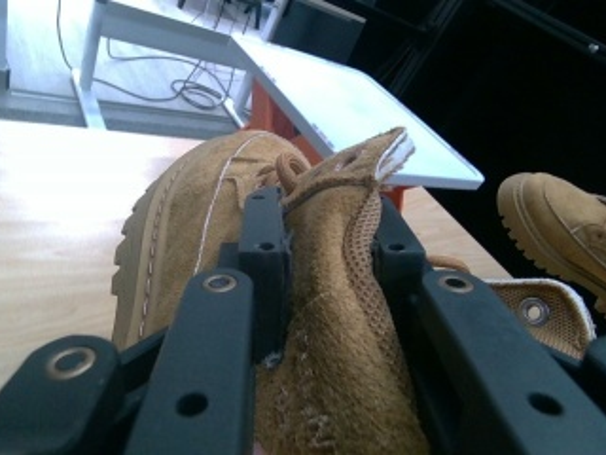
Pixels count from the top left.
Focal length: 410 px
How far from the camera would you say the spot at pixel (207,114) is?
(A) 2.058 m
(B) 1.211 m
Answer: (A)
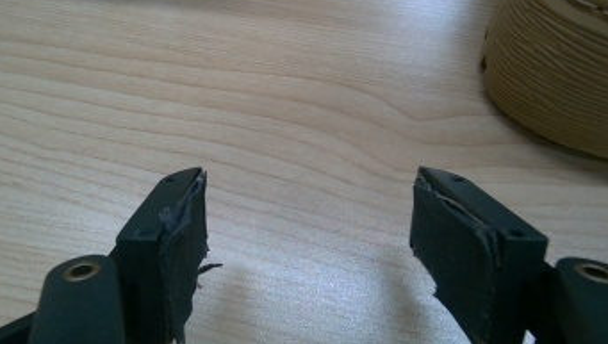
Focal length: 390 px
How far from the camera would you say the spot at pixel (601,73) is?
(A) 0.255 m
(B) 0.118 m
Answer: (B)
